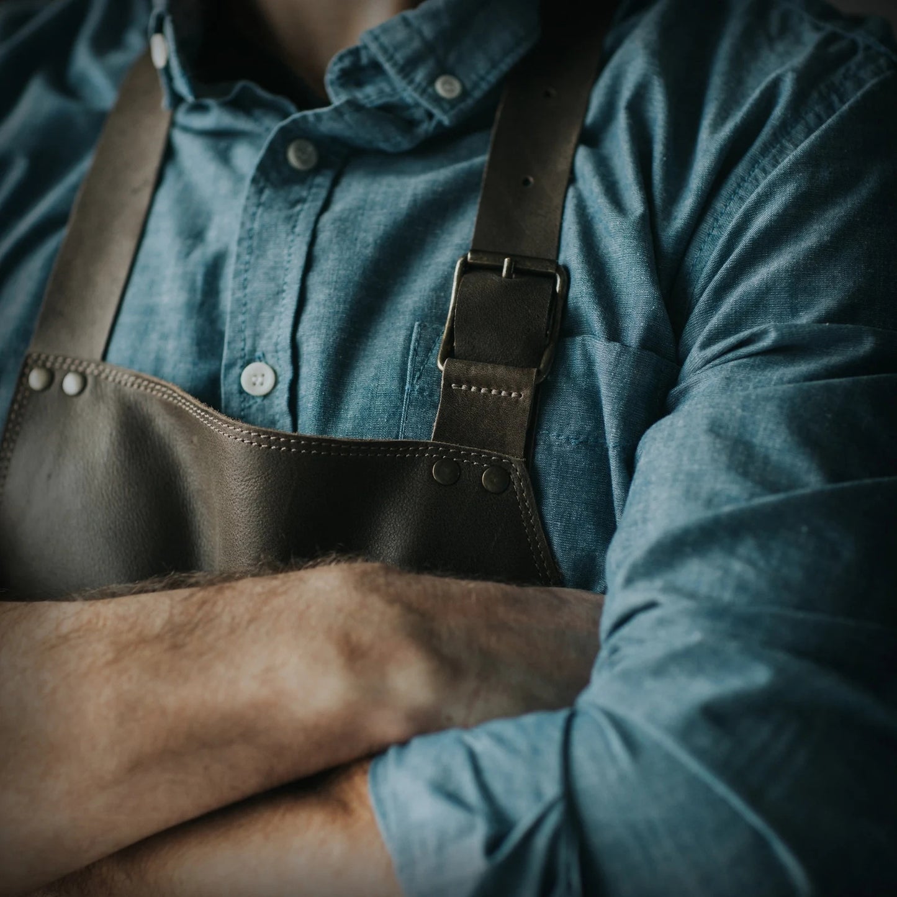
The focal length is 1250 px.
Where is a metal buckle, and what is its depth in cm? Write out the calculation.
Position in the image: (510, 272)
Edges: (451, 298), (566, 297)
Size in the image = sqrt((566 - 451)^2 + (298 - 297)^2) = 115 px
Actual size ≈ 3.8 cm
Distance from the camera = focal length * actual size / size in the image = 1250 * 3.8 / 115 = 41.3 cm
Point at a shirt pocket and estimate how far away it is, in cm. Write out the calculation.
Position in the image: (568, 437)
Edges: (418, 322), (628, 491)
Size in the image = sqrt((628 - 418)^2 + (491 - 322)^2) = 270 px
Actual size ≈ 8.8 cm
Distance from the camera = focal length * actual size / size in the image = 1250 * 8.8 / 270 = 40.7 cm
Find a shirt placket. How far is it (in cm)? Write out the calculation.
Position in the image: (273, 271)
Edges: (248, 421), (300, 115)
Size in the image = sqrt((300 - 248)^2 + (421 - 115)^2) = 310 px
Actual size ≈ 11.1 cm
Distance from the camera = focal length * actual size / size in the image = 1250 * 11.1 / 310 = 44.8 cm
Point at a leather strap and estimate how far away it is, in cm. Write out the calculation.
Position in the image: (106, 223)
Edges: (66, 352), (149, 56)
Size in the image = sqrt((149 - 66)^2 + (352 - 56)^2) = 307 px
Actual size ≈ 11.7 cm
Distance from the camera = focal length * actual size / size in the image = 1250 * 11.7 / 307 = 47.6 cm
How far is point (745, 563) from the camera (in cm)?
34.2
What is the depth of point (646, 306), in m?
0.402
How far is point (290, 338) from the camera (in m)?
0.432
